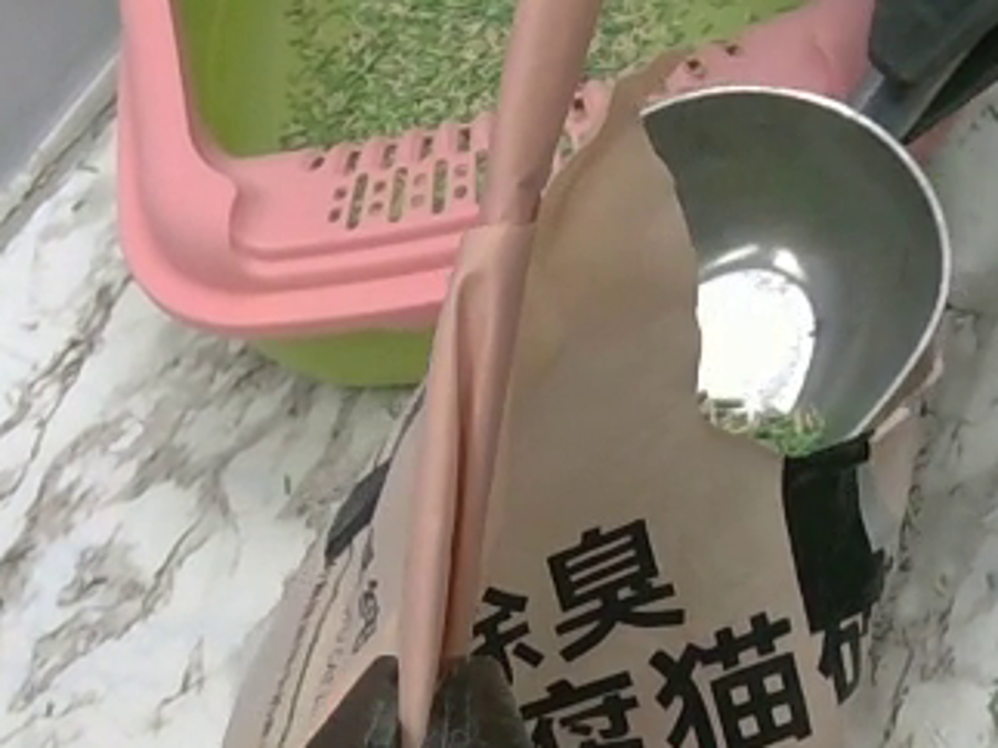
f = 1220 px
Prompt: If only the right half of the picture were blacked out, would the box at column 183, row 149 be mostly blacked out too?
[A] no
[B] yes
Response: A

Prompt: To centre the box at column 183, row 149 by trimming the frame, which side should I trim, right or left?
[A] left
[B] right
Response: B

